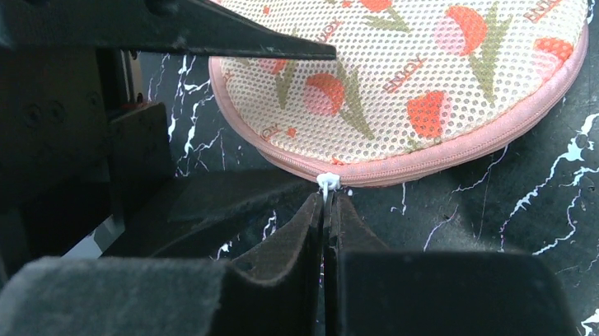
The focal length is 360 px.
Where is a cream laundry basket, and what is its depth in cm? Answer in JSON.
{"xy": [455, 31], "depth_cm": 15.8}
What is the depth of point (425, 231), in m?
0.233
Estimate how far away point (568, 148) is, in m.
0.191
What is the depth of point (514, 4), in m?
0.152
